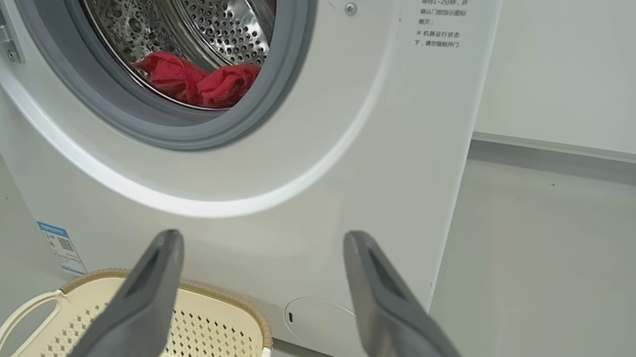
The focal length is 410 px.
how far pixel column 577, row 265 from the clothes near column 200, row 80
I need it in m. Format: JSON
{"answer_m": 0.675}
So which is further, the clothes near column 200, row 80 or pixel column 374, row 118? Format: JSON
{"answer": "clothes near column 200, row 80"}
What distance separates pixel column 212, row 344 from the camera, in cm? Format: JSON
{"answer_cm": 49.8}
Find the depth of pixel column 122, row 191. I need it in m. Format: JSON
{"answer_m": 0.476}
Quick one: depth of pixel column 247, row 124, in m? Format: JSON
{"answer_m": 0.397}
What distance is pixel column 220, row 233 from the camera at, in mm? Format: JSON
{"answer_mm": 460}
